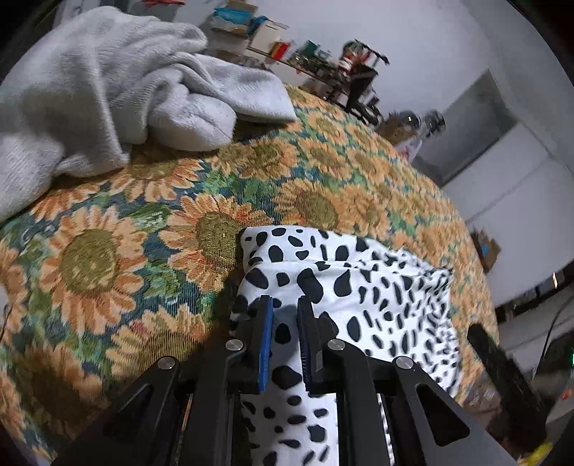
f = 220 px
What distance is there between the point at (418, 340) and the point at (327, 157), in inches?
9.0
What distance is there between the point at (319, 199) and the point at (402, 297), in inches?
4.7
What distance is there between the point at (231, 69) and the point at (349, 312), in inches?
9.5
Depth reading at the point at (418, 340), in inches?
6.4
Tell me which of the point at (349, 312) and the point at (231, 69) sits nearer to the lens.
point at (349, 312)
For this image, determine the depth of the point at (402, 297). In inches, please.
6.5
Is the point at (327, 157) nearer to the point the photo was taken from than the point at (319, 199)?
No
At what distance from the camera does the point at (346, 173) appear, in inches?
10.2
